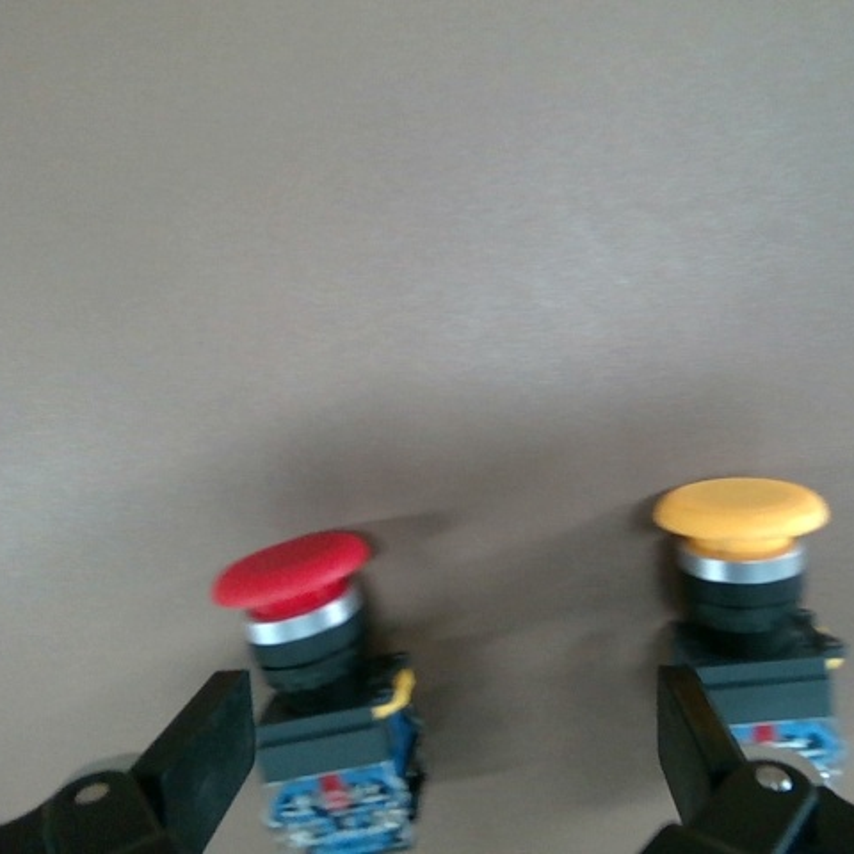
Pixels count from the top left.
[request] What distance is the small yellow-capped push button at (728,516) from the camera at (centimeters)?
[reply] Roughly 16.1 centimeters from the viewpoint.
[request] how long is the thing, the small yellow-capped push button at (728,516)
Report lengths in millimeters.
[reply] It's about 39 millimeters long.
